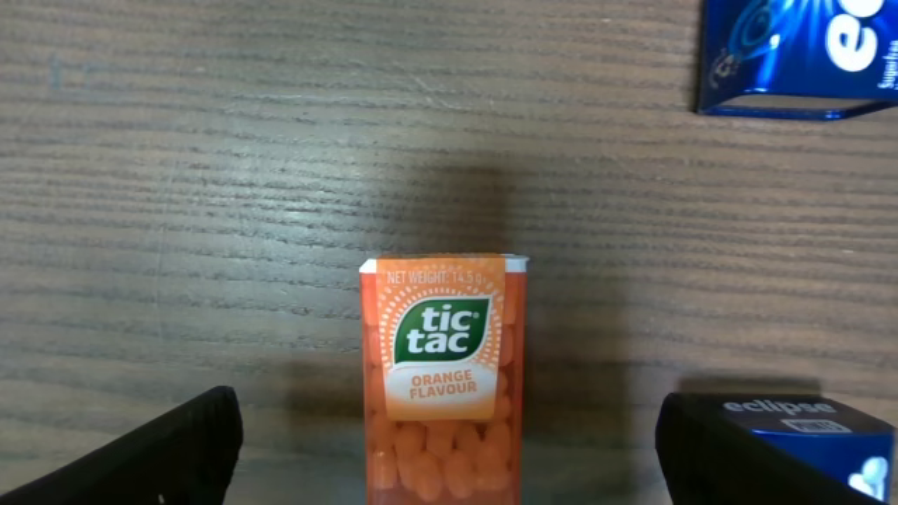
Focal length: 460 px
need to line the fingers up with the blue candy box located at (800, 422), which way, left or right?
right
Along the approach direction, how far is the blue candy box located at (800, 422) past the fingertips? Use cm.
1.0
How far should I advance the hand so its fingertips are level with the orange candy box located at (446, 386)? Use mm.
8
